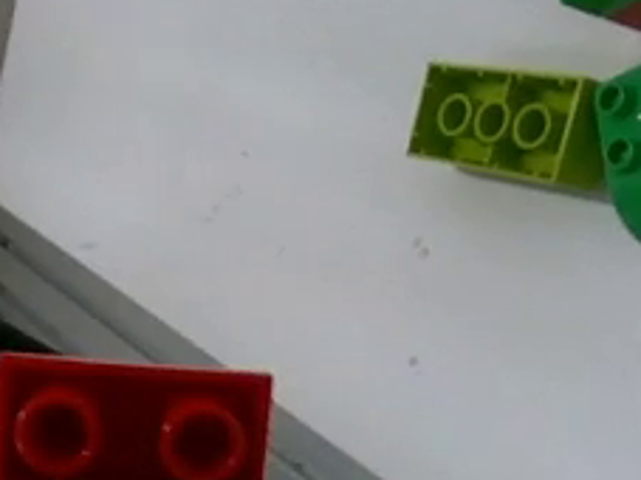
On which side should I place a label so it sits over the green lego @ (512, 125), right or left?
Right
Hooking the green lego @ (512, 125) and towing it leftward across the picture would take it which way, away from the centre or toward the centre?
Toward the centre
